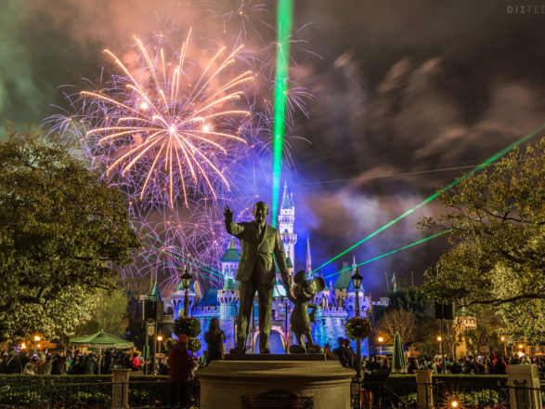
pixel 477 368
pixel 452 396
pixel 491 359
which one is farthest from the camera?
pixel 491 359

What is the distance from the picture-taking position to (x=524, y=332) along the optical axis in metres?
26.1

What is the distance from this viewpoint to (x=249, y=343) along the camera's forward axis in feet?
170

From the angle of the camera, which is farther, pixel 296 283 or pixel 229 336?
pixel 229 336

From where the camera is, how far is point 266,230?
29.0 ft

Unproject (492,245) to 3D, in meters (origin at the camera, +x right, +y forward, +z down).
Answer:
(6.51, 14.46, 1.22)

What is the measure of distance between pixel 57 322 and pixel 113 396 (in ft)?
39.6

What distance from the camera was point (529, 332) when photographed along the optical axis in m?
25.9

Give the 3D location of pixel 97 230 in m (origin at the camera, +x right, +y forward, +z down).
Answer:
(-6.41, 18.07, 0.97)

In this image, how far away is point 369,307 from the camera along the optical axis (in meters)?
79.5

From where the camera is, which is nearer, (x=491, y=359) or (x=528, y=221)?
(x=528, y=221)

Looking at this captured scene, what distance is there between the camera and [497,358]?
1955 centimetres

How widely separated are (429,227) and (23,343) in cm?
3900

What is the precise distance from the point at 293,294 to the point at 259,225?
1702mm

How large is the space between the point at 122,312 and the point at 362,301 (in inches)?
1486

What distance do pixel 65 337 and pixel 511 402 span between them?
1881 inches

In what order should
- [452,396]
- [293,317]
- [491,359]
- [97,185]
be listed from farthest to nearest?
[491,359] → [97,185] → [452,396] → [293,317]

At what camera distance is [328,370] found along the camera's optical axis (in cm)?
705

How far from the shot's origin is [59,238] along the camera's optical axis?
1708 cm

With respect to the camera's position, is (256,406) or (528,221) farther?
(528,221)

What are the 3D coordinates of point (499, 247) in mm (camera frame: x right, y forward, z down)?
(6643, 14339, 1267)

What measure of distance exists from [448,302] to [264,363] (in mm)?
10357

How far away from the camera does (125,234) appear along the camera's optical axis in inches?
741
